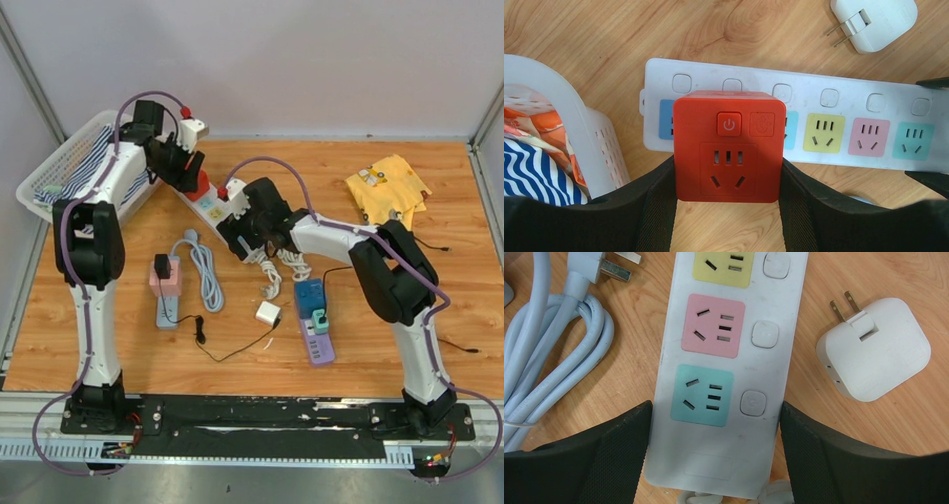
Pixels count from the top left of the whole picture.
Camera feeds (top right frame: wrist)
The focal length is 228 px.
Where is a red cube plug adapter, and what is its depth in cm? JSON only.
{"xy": [727, 147], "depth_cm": 12.0}
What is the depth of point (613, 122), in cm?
22.0
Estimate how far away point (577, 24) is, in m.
0.202
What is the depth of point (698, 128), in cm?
11.8
